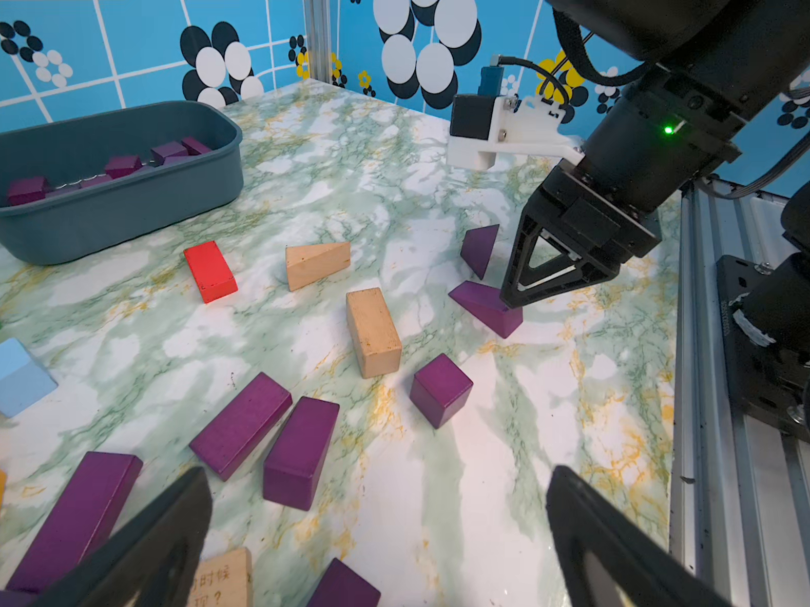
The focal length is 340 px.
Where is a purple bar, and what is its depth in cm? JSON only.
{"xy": [301, 452], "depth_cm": 20.5}
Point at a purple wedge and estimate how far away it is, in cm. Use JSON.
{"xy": [486, 311], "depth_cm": 29.6}
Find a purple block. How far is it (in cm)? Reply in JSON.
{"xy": [341, 588], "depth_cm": 17.4}
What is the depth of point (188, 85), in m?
0.573
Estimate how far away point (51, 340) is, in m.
0.269
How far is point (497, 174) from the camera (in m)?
0.494
